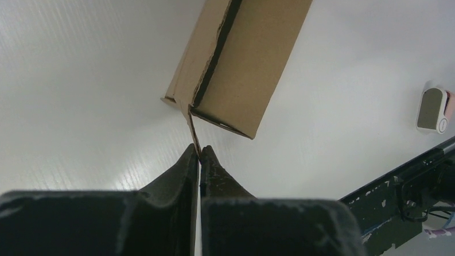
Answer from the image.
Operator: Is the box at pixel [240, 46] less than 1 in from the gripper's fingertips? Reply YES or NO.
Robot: NO
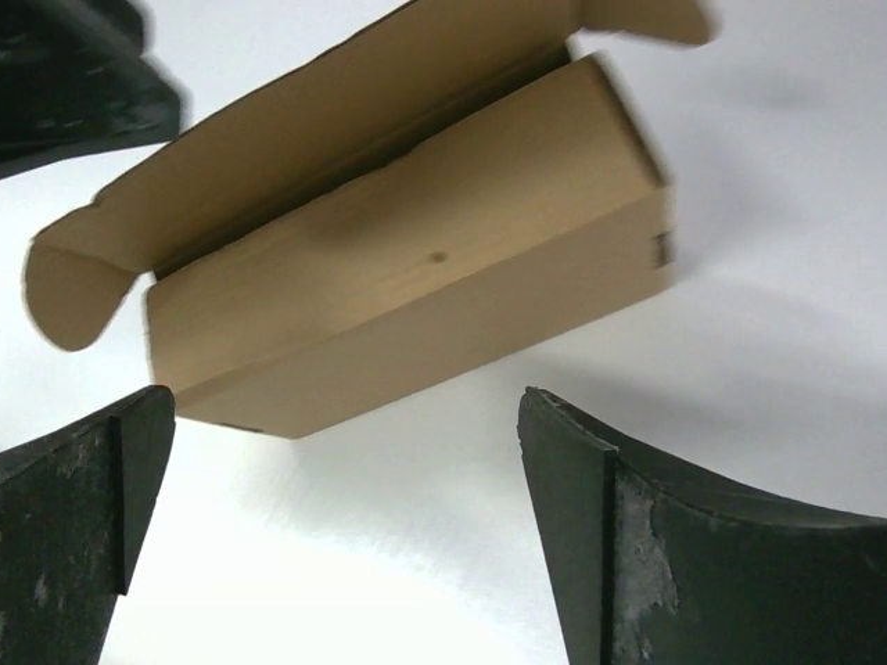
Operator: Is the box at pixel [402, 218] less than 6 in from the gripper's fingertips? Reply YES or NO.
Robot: YES
